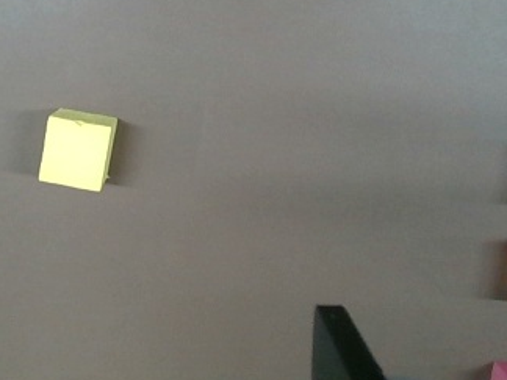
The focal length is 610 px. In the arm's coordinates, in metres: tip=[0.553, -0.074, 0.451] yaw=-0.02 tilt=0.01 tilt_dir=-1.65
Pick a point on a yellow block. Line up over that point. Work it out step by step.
Yellow block: pixel (80, 136)
Where the gripper would land: (164, 124)
Error right in the image ~ -0.077 m
Error up in the image ~ -0.004 m
Image right, in the arm's axes = (cos(yaw), sin(yaw)) = (cos(-0.02), sin(-0.02)) = (1.000, -0.020)
Image up, in the arm's axes = (-sin(yaw), cos(yaw)) = (0.020, 1.000)
Move = error right * image right + error up * image up = -0.077 * (1.000, -0.020) + (-0.004) * (0.020, 1.000) = (-0.077, -0.002) m
Target = tip + move = (0.553, -0.074) + (-0.077, -0.002) = (0.476, -0.076) m
Length of the move = sqrt((-0.077)**2 + (-0.002)**2) = 0.077 m
Lined up to begin with (within 0.02 m)? 0.077 >= 0.02, so no
